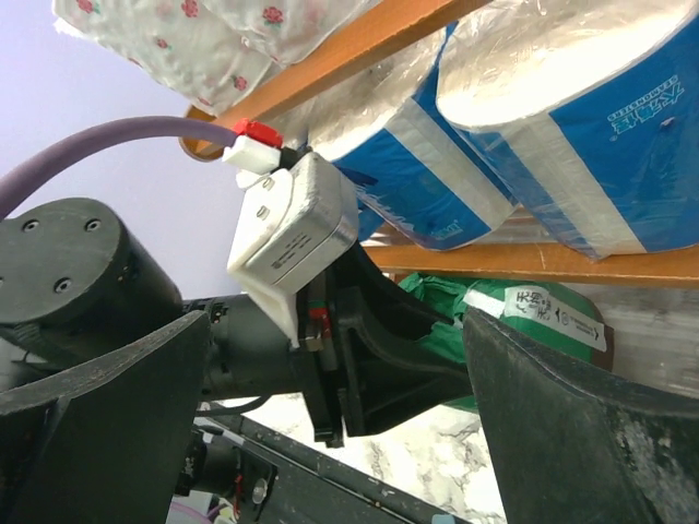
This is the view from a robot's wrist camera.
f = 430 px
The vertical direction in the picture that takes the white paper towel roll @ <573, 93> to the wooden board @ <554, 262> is down.
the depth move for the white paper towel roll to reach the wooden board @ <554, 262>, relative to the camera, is farther
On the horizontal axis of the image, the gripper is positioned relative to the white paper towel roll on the left.
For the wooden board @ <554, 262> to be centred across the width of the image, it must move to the left.
